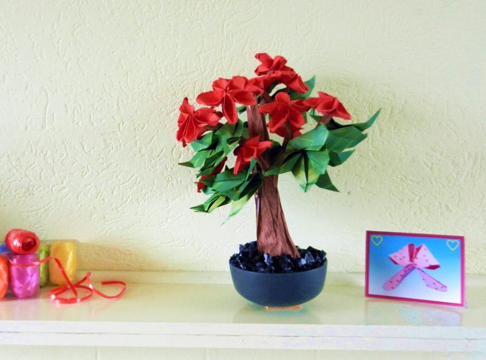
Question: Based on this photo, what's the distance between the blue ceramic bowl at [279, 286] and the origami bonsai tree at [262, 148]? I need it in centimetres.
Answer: Approx. 19.8 cm.

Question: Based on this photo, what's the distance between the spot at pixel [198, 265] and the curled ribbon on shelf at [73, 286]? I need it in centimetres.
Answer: Approx. 20.1 cm.

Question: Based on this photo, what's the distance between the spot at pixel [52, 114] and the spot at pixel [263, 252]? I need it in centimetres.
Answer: Approx. 40.5 cm.

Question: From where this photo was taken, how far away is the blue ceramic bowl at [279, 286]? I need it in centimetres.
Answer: Approx. 97.3 cm.

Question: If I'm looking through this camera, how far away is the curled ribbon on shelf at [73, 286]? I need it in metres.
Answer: Approx. 1.068 m.

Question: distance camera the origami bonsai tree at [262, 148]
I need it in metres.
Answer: Approx. 0.940 m.

